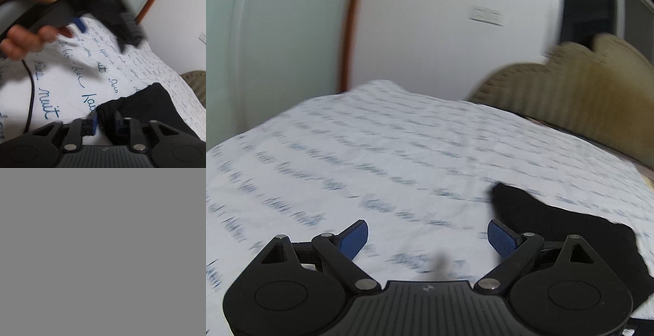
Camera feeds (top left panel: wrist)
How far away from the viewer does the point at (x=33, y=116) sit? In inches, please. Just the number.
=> 3.8
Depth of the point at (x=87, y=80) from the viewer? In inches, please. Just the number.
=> 7.3
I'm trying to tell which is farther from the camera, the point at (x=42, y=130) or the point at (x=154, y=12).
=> point at (x=154, y=12)
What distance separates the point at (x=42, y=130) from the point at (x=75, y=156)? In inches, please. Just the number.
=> 1.5
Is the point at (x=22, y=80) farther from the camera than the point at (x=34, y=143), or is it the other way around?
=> point at (x=22, y=80)
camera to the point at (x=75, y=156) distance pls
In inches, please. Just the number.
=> 1.9
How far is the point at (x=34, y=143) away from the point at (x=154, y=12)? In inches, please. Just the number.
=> 59.3
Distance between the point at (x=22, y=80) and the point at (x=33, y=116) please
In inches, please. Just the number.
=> 2.0
